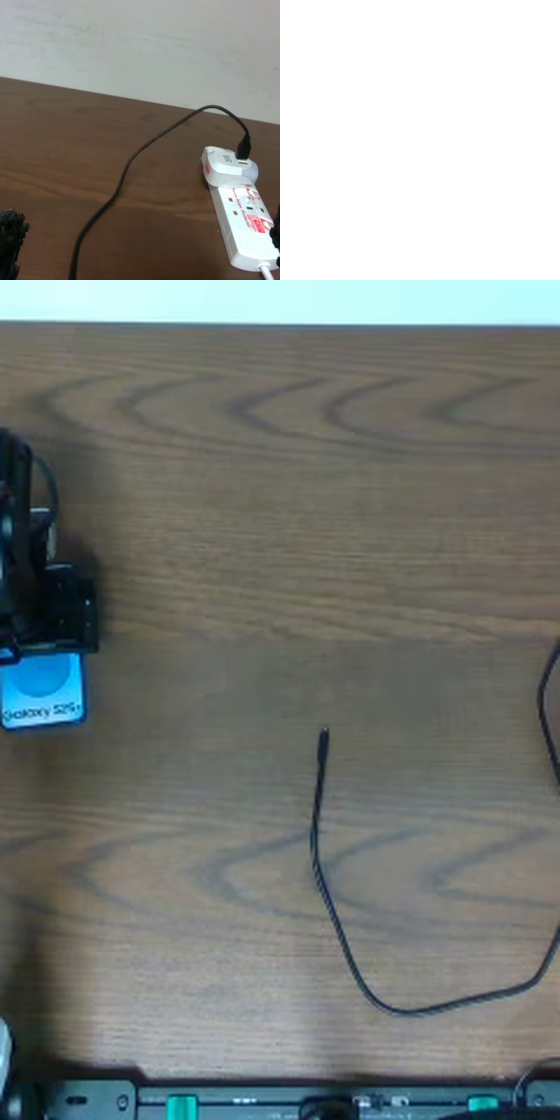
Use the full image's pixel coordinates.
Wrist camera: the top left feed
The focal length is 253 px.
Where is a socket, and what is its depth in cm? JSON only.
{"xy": [245, 226], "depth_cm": 29.0}
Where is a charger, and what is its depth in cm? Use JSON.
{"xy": [243, 147], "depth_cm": 34.3}
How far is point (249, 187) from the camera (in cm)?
35.0
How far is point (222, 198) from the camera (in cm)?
32.7
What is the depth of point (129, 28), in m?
0.539
